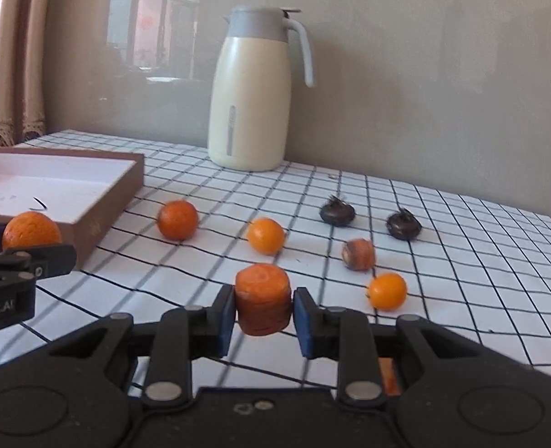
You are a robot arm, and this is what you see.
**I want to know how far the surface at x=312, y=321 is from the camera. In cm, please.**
10.3 cm.

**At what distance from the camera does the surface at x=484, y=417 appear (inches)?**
1.8 in.

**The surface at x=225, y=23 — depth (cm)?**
57.9 cm.

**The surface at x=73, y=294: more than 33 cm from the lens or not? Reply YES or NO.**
NO.

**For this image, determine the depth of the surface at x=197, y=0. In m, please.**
0.568 m.

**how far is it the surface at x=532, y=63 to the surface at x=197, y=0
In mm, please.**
686 mm.

